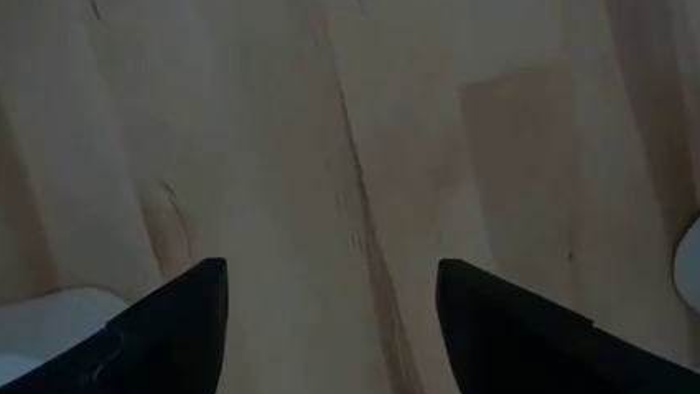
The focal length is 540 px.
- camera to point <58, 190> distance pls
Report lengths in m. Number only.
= 0.206
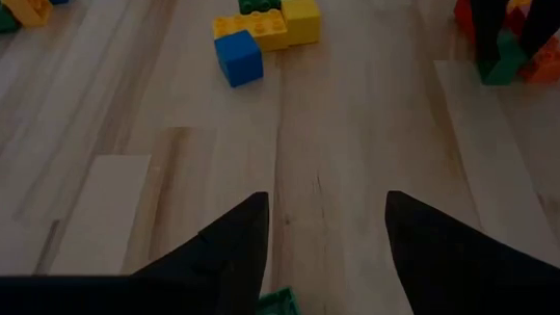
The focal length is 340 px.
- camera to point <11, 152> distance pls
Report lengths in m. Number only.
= 0.262
